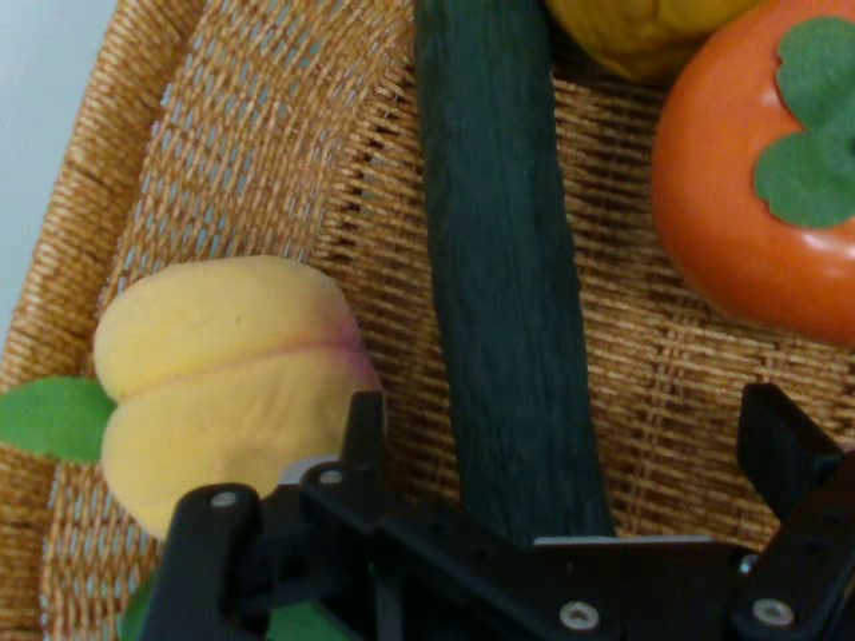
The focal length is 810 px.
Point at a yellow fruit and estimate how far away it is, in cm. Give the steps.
Pixel: (233, 363)
Edge pixels: (107, 426), (356, 325)
Size in pixels = sqrt((356 - 107)^2 + (426 - 325)^2) = 269 px
Actual size: about 6.7 cm
Distance = focal length * actual size / size in pixels = 810 * 6.7 / 269 = 20.2 cm
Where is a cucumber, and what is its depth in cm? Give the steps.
Pixel: (505, 281)
Edge pixels: (432, 278), (571, 260)
Size in pixels = sqrt((571 - 432)^2 + (278 - 260)^2) = 140 px
Actual size: about 3.9 cm
Distance = focal length * actual size / size in pixels = 810 * 3.9 / 140 = 22.6 cm
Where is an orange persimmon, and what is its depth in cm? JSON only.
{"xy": [772, 273], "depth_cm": 17.6}
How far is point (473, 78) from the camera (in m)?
0.228
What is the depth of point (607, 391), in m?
0.238
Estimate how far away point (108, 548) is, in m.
0.239
